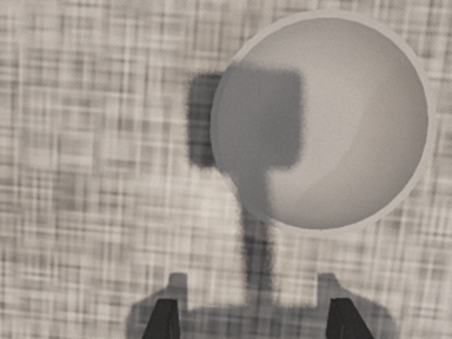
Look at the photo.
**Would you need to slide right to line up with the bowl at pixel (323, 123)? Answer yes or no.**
Yes.

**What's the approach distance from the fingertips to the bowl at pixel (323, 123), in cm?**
4.6 cm.

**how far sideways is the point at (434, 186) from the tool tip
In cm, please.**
8.8 cm to the right.

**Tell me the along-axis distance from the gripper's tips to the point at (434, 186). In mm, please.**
39 mm.

